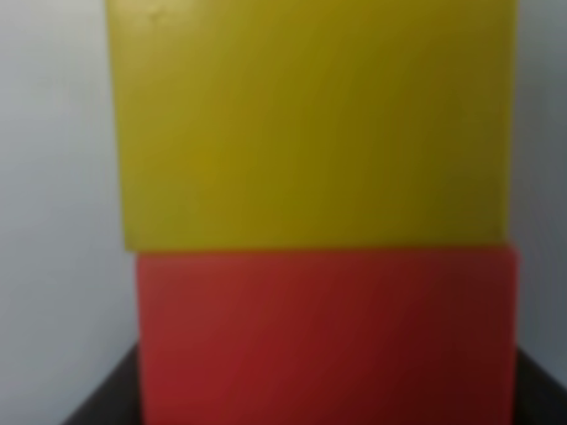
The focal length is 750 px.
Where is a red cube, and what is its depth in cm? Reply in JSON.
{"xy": [326, 342], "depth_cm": 8.0}
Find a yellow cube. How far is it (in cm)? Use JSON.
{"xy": [314, 53], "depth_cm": 7.4}
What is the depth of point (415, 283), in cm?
7.9
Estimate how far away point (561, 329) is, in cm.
10.8
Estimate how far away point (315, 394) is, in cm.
8.1
